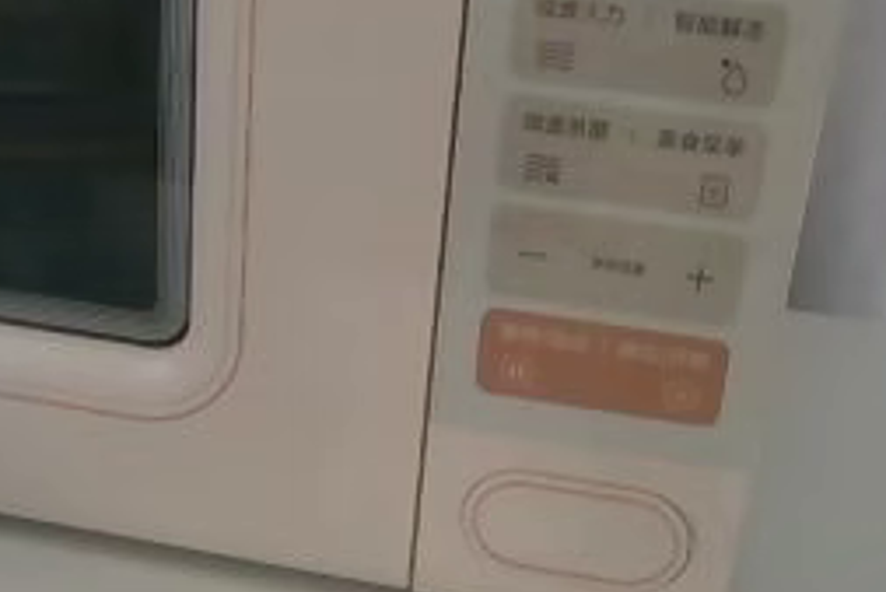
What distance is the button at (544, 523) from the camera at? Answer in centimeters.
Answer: Approximately 34.7 centimeters.
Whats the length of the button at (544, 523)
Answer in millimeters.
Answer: About 55 millimeters.
